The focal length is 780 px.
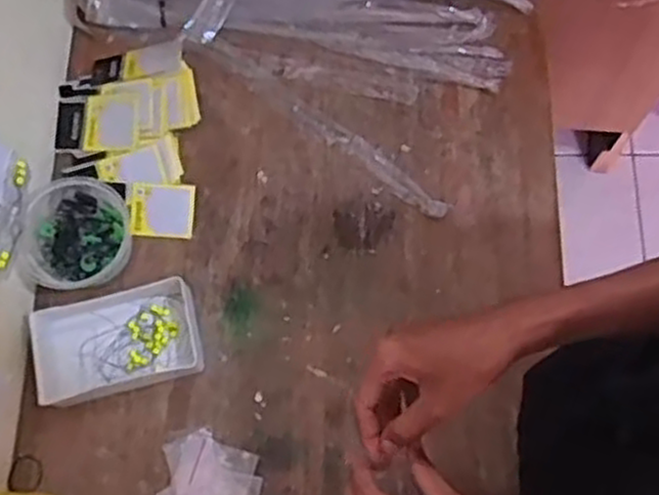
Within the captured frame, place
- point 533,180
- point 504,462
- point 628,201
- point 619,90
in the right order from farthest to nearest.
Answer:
point 628,201, point 619,90, point 533,180, point 504,462

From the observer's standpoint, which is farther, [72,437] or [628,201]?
[628,201]

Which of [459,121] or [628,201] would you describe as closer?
[459,121]

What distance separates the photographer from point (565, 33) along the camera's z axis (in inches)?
41.23

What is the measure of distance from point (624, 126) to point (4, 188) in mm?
1020

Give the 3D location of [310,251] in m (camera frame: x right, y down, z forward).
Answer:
(-0.017, 0.004, 0.747)

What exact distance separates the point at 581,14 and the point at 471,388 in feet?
2.28

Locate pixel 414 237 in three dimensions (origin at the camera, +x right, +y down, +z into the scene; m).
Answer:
(0.082, -0.010, 0.741)

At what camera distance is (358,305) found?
28.87 inches

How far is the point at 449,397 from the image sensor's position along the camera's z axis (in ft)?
1.63

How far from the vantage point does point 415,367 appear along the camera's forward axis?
50.9 centimetres

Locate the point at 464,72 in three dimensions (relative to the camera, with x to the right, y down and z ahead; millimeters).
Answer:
(136, -176, 779)

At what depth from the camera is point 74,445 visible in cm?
71.1

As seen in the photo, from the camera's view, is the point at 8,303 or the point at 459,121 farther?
the point at 459,121

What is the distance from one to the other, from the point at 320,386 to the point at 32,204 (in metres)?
0.31

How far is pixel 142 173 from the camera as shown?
759 millimetres

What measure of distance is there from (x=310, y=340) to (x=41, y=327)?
0.791 ft

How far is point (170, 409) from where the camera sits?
707 mm

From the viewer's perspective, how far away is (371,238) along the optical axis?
29.35 inches

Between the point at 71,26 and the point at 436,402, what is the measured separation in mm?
558

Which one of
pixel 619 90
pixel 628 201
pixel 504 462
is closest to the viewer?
pixel 504 462

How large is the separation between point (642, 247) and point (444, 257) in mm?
831

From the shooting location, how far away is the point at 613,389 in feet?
1.72
